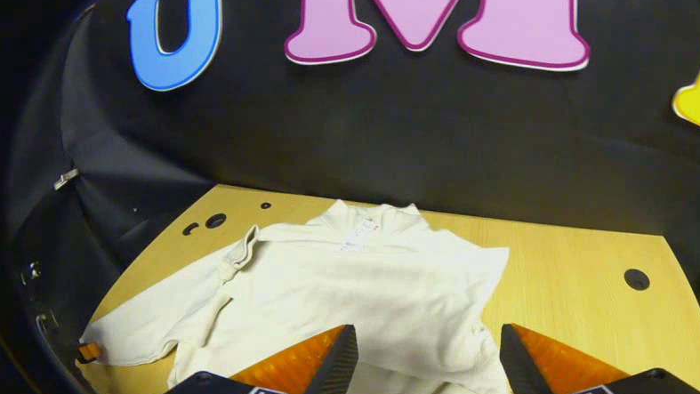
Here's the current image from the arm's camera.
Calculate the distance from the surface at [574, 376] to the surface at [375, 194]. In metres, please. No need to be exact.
0.49

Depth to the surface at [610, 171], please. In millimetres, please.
301

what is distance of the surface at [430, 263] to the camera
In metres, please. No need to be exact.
0.40

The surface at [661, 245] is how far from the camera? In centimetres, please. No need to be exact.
31

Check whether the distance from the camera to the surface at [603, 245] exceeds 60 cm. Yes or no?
no

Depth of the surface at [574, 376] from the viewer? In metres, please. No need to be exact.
0.06

